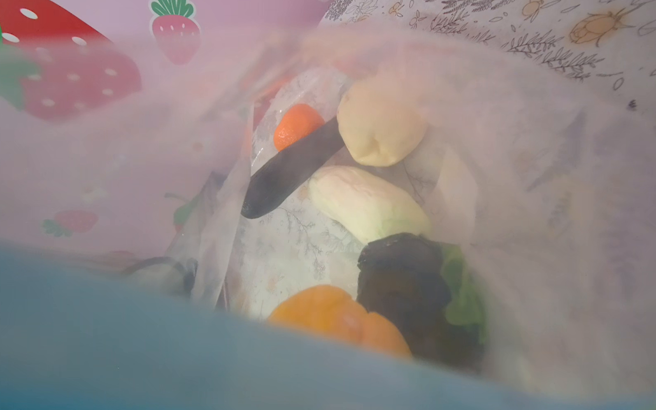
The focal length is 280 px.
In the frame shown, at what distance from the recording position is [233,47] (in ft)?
1.402

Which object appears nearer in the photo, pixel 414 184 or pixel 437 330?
pixel 437 330

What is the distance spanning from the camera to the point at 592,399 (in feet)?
0.416

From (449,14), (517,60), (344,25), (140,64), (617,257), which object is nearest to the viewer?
(617,257)

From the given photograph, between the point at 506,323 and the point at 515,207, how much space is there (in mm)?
63

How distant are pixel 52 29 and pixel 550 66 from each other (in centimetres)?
56.3

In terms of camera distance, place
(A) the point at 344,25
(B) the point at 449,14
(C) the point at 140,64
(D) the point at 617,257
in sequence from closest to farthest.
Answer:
(D) the point at 617,257, (B) the point at 449,14, (A) the point at 344,25, (C) the point at 140,64

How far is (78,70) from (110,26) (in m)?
0.078

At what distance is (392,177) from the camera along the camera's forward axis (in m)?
0.221

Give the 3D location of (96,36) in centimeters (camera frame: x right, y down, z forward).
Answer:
(-32.8, -22.5, 38.3)

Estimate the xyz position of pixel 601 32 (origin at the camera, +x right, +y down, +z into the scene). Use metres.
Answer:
(0.157, -0.093, 0.157)

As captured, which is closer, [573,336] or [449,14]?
[573,336]

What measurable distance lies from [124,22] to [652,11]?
54.2 cm

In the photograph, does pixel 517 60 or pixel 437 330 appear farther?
pixel 517 60

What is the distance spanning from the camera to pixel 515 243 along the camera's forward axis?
0.162 m

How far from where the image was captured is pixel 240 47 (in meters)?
0.427

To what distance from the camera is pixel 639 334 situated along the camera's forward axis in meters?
0.121

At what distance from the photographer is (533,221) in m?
0.159

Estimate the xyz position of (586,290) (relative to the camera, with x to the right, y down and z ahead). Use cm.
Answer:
(12.6, 3.9, 13.7)

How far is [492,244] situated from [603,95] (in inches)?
3.74

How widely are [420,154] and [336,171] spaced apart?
6.7cm

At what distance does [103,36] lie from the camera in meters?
0.386

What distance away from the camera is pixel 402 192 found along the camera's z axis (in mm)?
197
